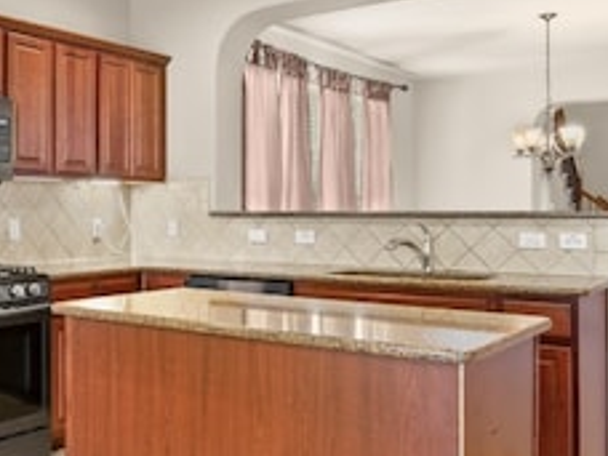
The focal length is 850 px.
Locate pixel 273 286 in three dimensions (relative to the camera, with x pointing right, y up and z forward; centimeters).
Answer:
(-18, -30, 444)

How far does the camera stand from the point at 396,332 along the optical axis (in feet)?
7.49

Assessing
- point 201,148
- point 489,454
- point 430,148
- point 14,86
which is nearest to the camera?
point 489,454

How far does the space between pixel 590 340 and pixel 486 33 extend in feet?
15.2

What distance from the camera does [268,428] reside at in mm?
2280

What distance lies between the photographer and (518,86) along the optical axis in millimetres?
10154

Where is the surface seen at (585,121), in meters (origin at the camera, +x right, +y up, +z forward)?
(3.88, 1.56, 13.24)

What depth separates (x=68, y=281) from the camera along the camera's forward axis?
4.18m

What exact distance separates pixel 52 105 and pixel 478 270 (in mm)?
2403

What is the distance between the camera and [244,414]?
7.59 ft

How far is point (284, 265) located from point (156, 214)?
1.02m

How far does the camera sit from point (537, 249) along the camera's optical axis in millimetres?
4457

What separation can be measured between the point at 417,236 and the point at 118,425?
8.47 ft

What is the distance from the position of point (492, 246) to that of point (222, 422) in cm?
253

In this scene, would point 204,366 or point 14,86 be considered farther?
point 14,86

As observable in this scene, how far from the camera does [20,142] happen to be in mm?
4293

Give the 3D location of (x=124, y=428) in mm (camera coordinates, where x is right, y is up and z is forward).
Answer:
(-550, -606, 2532)

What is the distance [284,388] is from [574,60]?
26.5 feet

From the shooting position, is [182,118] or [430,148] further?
[430,148]

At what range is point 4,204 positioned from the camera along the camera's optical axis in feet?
14.8

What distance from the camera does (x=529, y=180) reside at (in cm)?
1020

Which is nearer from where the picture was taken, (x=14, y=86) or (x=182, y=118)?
(x=14, y=86)

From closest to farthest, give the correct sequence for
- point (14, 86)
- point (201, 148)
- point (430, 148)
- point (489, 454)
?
point (489, 454) → point (14, 86) → point (201, 148) → point (430, 148)
